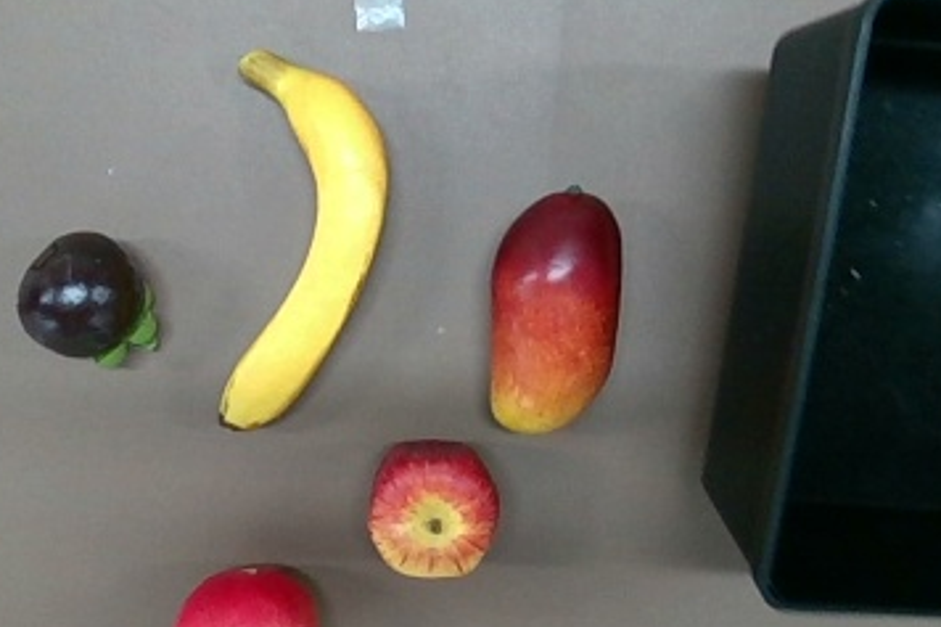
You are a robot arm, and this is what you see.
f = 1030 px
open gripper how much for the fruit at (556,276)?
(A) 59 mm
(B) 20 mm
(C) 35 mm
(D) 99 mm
A
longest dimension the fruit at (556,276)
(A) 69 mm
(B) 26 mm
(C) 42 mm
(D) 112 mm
D
